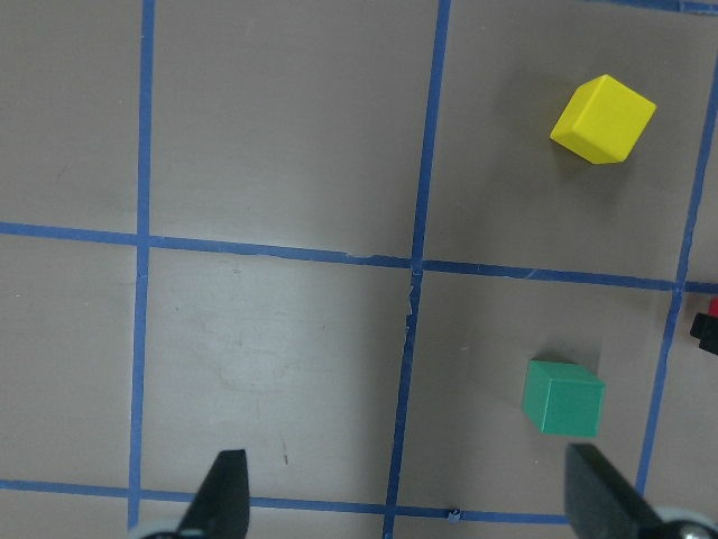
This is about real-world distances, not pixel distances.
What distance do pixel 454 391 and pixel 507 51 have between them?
0.989ft

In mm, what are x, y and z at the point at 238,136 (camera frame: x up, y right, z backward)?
(114, -105, -440)

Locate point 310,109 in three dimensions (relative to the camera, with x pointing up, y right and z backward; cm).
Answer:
(13.7, -4.4, -43.9)

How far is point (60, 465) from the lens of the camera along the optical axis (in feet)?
1.571

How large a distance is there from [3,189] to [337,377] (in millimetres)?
329

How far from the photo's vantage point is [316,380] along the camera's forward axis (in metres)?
0.475

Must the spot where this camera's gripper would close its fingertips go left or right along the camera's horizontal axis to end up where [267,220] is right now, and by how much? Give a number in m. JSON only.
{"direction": "left", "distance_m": 0.094}

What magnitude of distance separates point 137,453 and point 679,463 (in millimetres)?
514

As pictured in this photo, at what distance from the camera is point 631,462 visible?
49.8 centimetres

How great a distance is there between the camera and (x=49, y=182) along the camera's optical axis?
0.440 m

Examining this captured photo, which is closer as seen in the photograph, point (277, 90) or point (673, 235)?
point (277, 90)

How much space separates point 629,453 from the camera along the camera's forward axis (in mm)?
497

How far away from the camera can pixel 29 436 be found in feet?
1.553

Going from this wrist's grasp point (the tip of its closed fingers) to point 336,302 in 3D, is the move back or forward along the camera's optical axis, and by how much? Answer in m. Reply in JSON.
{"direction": "forward", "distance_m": 0.305}

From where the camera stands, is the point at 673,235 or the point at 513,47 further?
the point at 673,235

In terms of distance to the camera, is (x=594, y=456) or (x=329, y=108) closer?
(x=594, y=456)

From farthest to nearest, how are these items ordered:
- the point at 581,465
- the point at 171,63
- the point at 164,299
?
1. the point at 164,299
2. the point at 171,63
3. the point at 581,465

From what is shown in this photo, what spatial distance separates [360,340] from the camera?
47.1cm

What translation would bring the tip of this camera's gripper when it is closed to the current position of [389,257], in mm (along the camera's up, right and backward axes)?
(70, 12, -300)

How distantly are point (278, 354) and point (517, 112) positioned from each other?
0.297 meters

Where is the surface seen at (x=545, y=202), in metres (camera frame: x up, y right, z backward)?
(0.061, 0.162, -0.458)

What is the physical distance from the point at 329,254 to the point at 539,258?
187 mm

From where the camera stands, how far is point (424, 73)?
43.8cm

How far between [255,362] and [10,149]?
0.895 ft

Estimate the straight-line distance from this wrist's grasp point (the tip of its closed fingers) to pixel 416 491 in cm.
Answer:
37.0

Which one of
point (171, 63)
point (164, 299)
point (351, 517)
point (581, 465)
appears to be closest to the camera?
point (581, 465)

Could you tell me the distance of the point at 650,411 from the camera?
491mm
